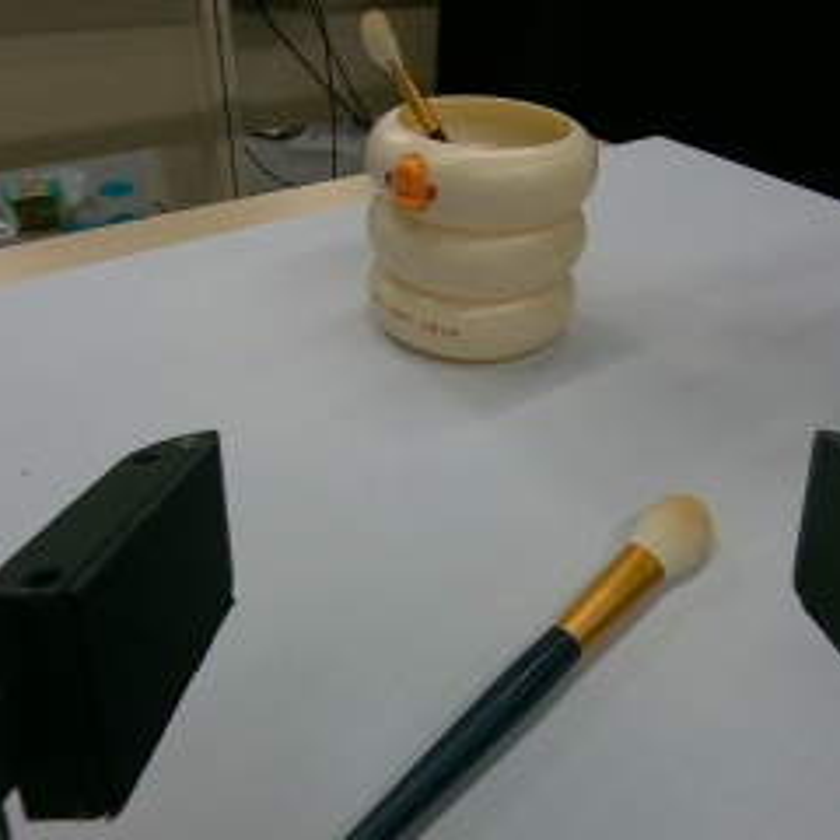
**Quick check: width of the cup? Use millimetres. Roughly is fine. Digits only.**
98

**What's farther from the viewpoint: the makeup brush at (670, 544) or the cup?**
cup

